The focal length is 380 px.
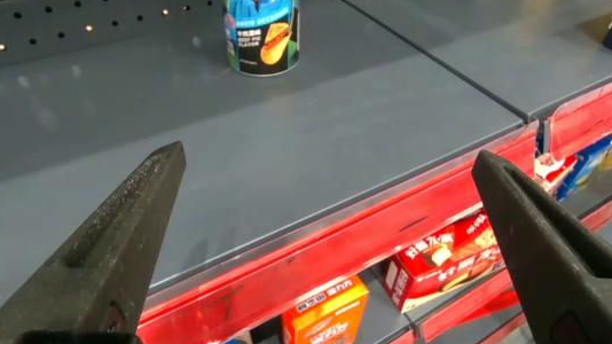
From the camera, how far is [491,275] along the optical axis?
63.0 centimetres

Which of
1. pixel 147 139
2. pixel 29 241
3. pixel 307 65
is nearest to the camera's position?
pixel 29 241

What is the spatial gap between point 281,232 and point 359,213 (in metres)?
0.06

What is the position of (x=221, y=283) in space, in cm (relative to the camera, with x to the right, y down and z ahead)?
(-4.8, 6.4, 21.1)

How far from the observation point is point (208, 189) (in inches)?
9.73

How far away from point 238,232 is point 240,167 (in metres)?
0.05

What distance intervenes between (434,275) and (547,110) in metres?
0.30

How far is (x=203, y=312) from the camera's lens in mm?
210

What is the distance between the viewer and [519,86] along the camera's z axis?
0.34 metres

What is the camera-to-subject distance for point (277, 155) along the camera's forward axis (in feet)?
0.89

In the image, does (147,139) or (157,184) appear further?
(147,139)

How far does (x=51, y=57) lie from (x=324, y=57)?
26.6 cm

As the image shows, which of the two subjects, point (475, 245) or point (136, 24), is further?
point (475, 245)

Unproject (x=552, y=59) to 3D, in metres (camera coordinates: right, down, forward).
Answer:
(0.242, -0.111, 0.373)

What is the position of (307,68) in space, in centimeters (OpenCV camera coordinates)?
(0.1, -9.6, 35.0)

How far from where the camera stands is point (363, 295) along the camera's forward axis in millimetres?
421

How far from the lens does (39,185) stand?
24.7cm

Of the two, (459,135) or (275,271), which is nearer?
(275,271)

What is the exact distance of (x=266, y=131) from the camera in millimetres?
289

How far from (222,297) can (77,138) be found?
174 millimetres

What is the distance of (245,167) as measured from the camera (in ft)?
0.86

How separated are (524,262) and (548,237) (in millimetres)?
12

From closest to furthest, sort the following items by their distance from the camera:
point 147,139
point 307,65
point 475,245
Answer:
point 147,139 < point 307,65 < point 475,245
